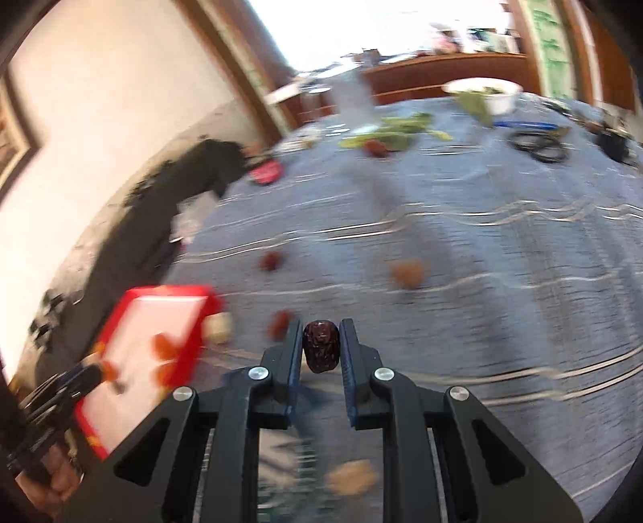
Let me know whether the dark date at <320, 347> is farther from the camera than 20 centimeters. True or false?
false
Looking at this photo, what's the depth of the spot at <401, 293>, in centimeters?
I'd estimate 18.6 centimeters.
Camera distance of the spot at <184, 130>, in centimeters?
Roughly 119.2 centimeters from the viewpoint.
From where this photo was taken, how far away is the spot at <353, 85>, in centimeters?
34.1 centimeters, roughly.
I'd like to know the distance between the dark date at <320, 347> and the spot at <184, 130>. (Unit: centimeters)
Straight line: 161.3 centimeters.
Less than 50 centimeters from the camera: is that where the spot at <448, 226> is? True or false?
true
